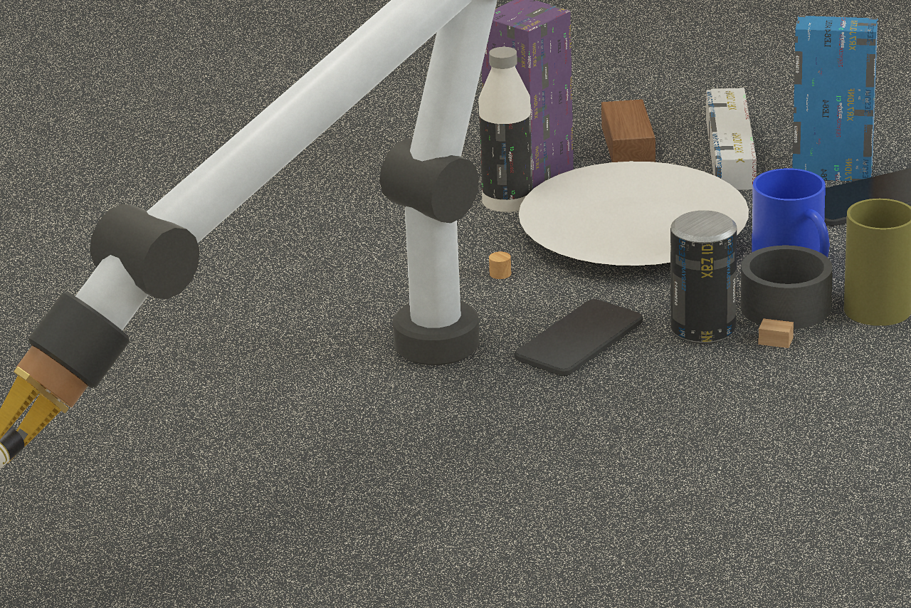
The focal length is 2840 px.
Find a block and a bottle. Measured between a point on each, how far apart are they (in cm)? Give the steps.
Block: pixel (776, 333), depth: about 285.7 cm
Bottle: pixel (504, 134), depth: about 310.3 cm
Difference across the image: about 34.3 cm
Depth difference = 310.3 - 285.7 = 24.6 cm
Distance = sqrt(difference across the image^2 + depth difference^2) = sqrt(34.3^2 + 24.6^2) = 42.2 cm
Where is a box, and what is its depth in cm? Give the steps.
Location: (835, 96)
Edge pixels: (831, 180), (836, 17)
Size in pixels = sqrt((836 - 831)^2 + (180 - 17)^2) = 163 px
Physical size: about 18.8 cm
Distance from the camera = focal length * physical size / size in pixels = 2840 * 18.8 / 163 = 327.6 cm
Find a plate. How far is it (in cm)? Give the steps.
Location: (623, 210)
Edge pixels: (519, 213), (748, 213)
Size in pixels = 748 - 519 = 229 px
Physical size: about 24.8 cm
Distance from the camera = focal length * physical size / size in pixels = 2840 * 24.8 / 229 = 307.6 cm
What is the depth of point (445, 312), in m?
2.847
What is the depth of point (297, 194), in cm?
320.7
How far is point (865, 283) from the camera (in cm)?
287.5
